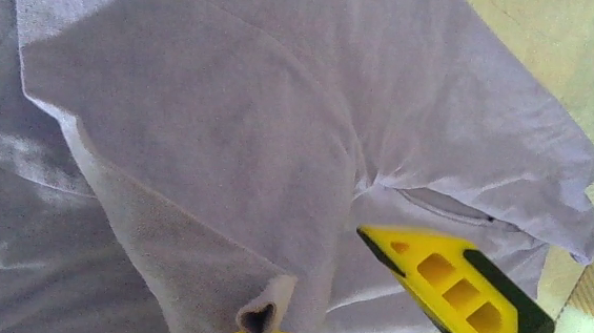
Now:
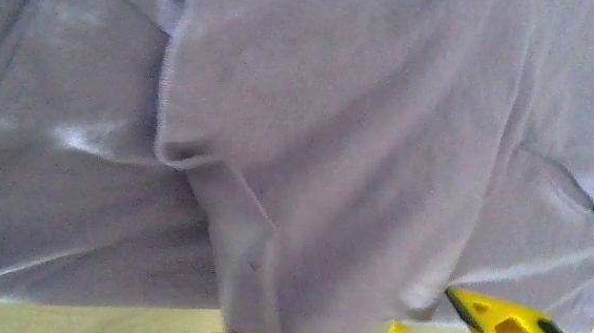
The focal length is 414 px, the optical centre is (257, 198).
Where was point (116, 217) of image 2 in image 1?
[16, 305]
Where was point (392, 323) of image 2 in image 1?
out of view
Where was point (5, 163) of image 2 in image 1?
out of view
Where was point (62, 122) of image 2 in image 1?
out of view
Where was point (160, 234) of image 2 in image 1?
[56, 310]
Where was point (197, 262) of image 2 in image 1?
[93, 323]
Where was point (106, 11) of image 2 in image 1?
out of view
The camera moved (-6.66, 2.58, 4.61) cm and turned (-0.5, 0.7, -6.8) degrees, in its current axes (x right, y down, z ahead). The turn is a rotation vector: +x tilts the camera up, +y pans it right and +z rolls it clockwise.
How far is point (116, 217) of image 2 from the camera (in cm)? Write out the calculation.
In image 1: (16, 305)
Lens distortion: small
Without the rotation = (16, 305) rotated by (0.5, -0.7, 6.8) degrees = (-1, 272)
Disparity in x = -1 - 116 = -117 px
Pixels from centre = -1 - 257 = -258 px
Depth = (focal length * move right - pixels from centre * move ahead) / disparity = (414 * (-6.66) - (-258) * 4.61) / (-117) = (-2757.24 - (-1189.38)) / (-117) = -1567.86 / (-117) = 13.4 cm
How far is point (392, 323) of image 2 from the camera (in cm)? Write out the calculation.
In image 1: out of view, so can't triangulate
Depth by eye ~ 20.7 cm
